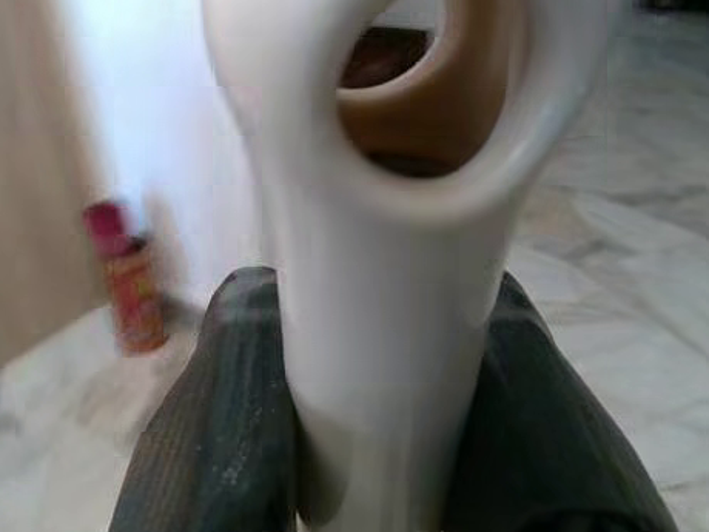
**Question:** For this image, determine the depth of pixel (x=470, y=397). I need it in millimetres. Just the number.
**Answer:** 67

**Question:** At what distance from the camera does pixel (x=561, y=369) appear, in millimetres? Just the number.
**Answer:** 71

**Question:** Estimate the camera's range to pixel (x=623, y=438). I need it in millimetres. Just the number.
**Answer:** 66

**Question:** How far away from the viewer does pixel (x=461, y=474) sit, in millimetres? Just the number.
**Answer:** 71

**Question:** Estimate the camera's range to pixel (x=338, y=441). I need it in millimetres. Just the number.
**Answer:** 65

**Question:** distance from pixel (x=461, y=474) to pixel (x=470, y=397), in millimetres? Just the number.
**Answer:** 10

